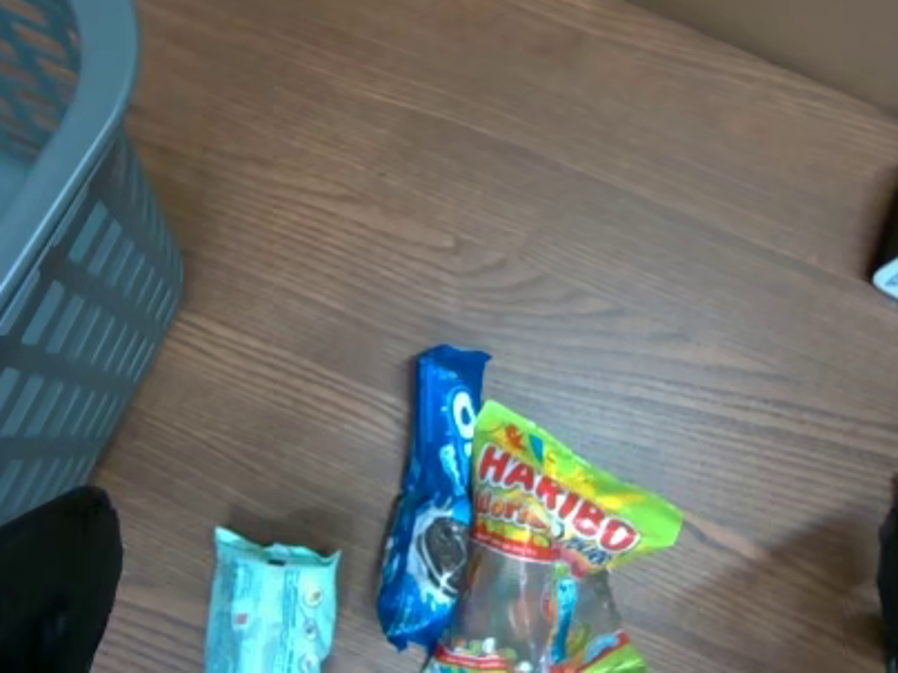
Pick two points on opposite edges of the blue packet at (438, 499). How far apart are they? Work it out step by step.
Actual size ≈ 4.6 cm
Edge pixels: (402, 495), (470, 504)
Size in the image = √((470 − 402)² + (504 − 495)²) = 69 px
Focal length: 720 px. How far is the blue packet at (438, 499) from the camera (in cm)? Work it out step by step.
Depth = focal length × actual size / size in the image = 720 × 4.6 / 69 = 48.0 cm
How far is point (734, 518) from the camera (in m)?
0.50
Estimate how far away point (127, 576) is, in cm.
44.5
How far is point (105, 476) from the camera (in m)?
0.46
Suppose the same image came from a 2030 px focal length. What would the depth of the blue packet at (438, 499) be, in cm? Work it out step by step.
Depth = focal length × actual size / size in the image = 2030 × 4.6 / 69 = 135.3 cm
